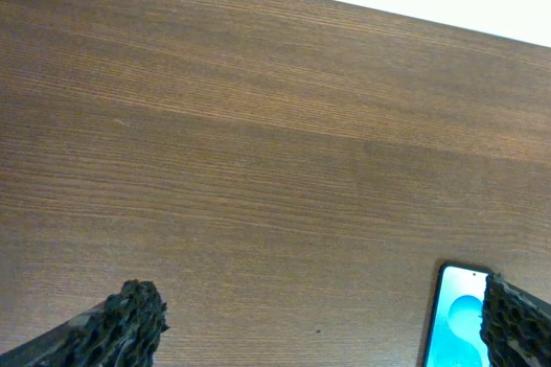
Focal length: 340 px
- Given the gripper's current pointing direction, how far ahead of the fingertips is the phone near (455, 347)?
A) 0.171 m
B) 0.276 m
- A)
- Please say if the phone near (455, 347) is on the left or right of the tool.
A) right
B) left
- A)
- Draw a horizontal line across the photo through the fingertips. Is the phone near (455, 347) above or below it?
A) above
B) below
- B)
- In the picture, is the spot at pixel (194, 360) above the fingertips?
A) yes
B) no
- B)
